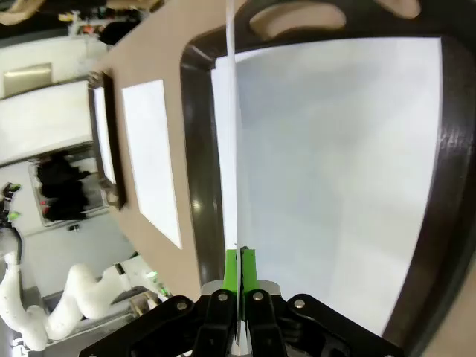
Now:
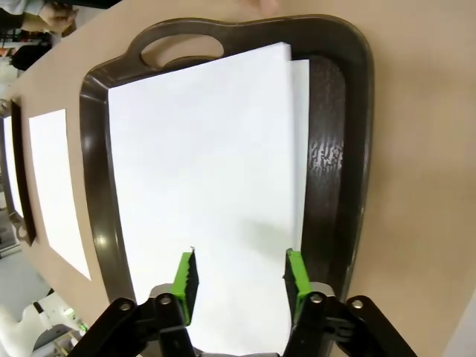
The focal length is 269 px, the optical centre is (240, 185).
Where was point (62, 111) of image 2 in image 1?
[159, 81]
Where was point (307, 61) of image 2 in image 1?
[438, 40]
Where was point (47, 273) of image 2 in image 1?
[134, 238]
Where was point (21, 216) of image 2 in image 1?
[113, 183]
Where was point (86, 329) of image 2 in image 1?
[166, 293]
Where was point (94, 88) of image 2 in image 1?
[195, 59]
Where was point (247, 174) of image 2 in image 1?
[368, 158]
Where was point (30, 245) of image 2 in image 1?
[119, 209]
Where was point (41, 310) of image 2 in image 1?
[122, 272]
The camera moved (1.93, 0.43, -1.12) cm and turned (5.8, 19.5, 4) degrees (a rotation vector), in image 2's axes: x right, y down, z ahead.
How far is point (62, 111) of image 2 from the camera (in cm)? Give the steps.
In image 1: (159, 81)
Lens distortion: too large to triangulate
Estimated depth ≈ 33.7 cm
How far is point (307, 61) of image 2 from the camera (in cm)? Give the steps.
In image 1: (438, 40)
Lens distortion: too large to triangulate
Estimated depth ≈ 15.3 cm
